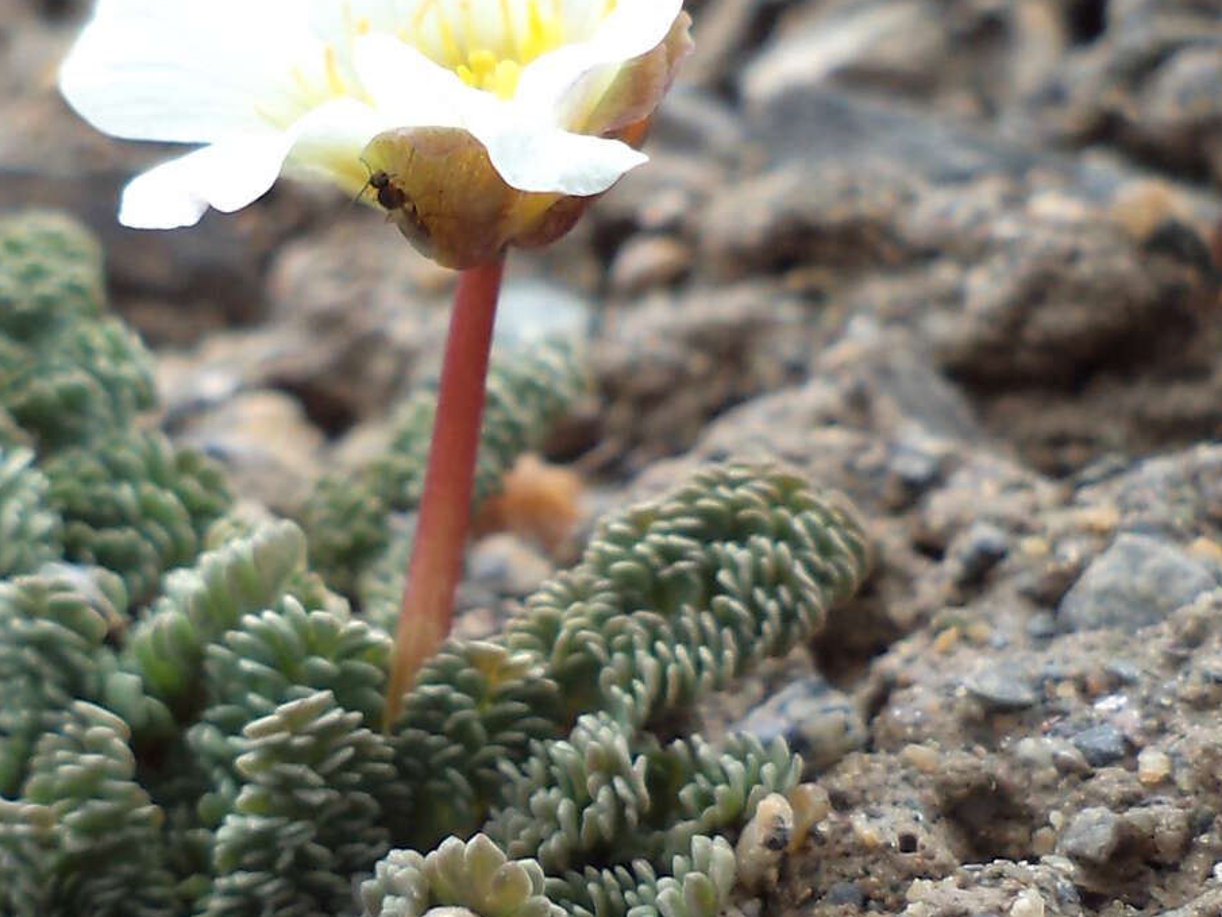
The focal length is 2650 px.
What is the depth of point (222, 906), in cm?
10.8
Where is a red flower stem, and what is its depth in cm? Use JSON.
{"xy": [448, 481], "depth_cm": 11.1}
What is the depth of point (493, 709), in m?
0.111
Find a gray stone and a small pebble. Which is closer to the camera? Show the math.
Gray stone: pixel (872, 135), depth: about 15.9 cm
Small pebble: pixel (1134, 584), depth: about 11.8 cm
Depths: 11.8 < 15.9
Closer: small pebble
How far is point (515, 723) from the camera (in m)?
0.111
